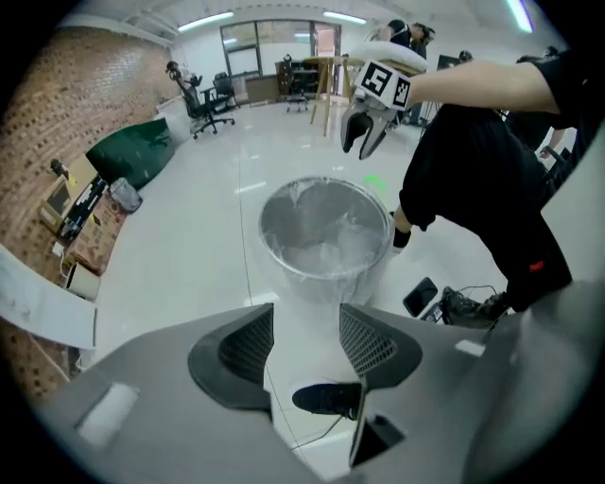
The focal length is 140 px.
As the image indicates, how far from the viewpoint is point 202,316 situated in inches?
17.15

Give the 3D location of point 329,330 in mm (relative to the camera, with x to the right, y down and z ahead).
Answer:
(78, 293, 398)

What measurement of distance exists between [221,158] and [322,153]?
3.048ft

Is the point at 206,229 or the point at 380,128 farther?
the point at 206,229

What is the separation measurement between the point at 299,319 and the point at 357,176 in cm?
80.3

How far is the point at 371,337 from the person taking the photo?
0.061 m

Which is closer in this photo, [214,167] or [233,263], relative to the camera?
[233,263]

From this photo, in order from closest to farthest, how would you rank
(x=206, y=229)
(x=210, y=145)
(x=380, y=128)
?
(x=380, y=128) → (x=206, y=229) → (x=210, y=145)

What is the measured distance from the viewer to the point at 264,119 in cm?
174.5

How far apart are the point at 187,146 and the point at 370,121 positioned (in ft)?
8.823

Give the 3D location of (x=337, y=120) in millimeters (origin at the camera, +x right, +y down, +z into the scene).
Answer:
(398, -1433, 1440)

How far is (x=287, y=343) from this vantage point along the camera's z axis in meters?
0.384

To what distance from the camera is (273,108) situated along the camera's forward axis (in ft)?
7.382

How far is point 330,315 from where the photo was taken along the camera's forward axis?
0.423 m

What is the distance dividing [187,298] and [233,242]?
0.316 metres

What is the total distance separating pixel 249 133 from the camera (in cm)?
142.1

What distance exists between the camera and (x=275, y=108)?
223.8 cm
